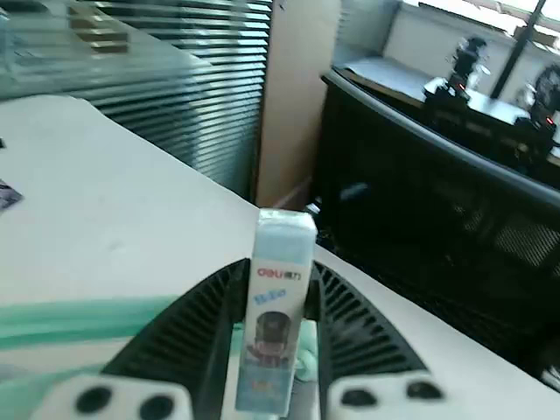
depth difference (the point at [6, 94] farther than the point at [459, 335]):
17.4 centimeters.
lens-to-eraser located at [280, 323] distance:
12.6 centimeters.
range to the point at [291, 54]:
111.7 centimeters.
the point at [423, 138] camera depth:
47.2 centimeters.
